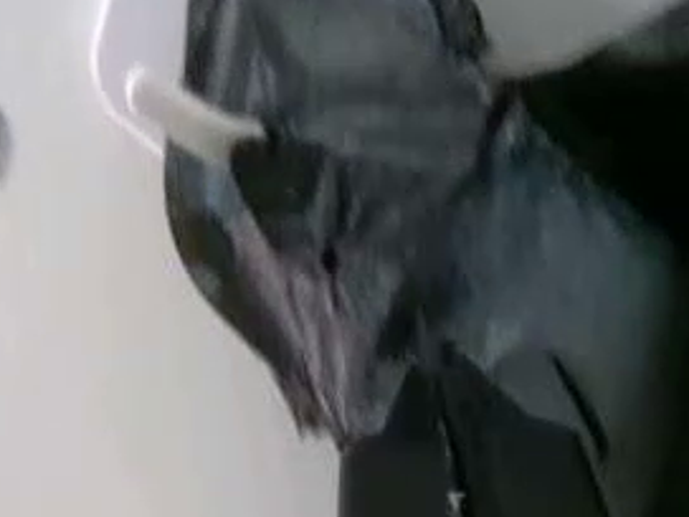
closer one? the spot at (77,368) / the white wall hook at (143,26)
The white wall hook at (143,26), I think.
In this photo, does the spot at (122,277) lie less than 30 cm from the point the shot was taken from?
Yes.
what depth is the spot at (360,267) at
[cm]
It's roughly 13.2 cm from the lens.
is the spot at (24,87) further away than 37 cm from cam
No.
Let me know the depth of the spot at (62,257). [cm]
Somewhere near 20.9 cm.
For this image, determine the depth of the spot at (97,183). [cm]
Estimated at 20.0 cm.
